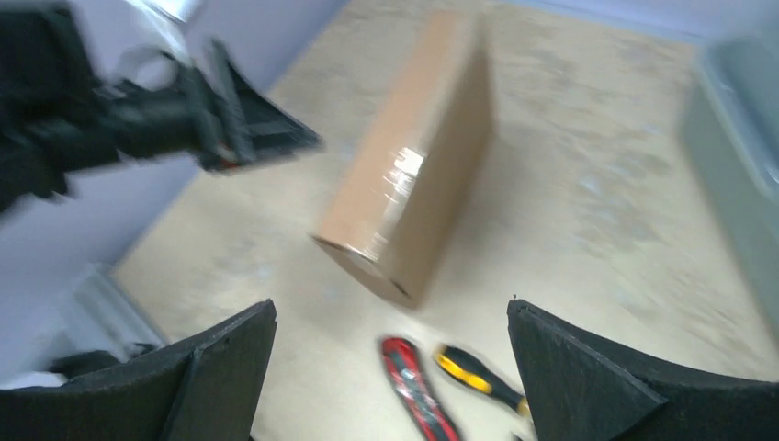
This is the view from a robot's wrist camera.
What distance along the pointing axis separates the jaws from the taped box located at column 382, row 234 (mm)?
122 mm

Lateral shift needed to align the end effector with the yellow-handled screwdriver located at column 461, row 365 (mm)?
right 67 mm

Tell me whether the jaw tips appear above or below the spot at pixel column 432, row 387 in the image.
above

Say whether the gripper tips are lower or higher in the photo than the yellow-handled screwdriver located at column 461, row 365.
higher

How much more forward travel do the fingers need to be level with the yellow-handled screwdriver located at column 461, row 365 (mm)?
89 mm

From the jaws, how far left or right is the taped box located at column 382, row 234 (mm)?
left 9 mm

